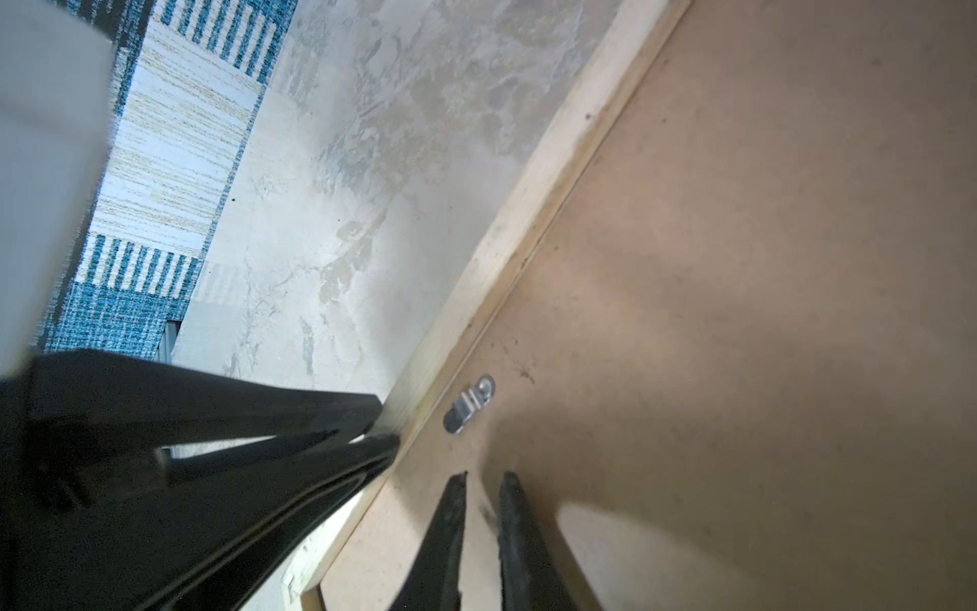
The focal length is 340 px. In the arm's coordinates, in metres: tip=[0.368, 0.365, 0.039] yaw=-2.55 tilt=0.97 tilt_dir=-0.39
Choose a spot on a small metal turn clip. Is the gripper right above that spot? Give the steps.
Small metal turn clip: at (470, 405)
Spot straight below the gripper: (517, 485)
Error right in the image: about -0.019 m
Error up in the image: about 0.024 m
Image right, in the arm's axes = (cos(yaw), sin(yaw)) = (cos(-2.55), sin(-2.55)) = (-0.830, -0.558)
Image up, in the arm's axes = (-sin(yaw), cos(yaw)) = (0.558, -0.830)
Move = error right * image right + error up * image up = -0.019 * (-0.830, -0.558) + 0.024 * (0.558, -0.830) = (0.029, -0.009) m
Goal = tip + move = (0.368, 0.365) + (0.029, -0.009) = (0.397, 0.356) m
Length of the move = sqrt(0.029^2 + (-0.009)^2) = 0.030 m
Lined up (within 0.02 m)? 0.030 >= 0.02, so no
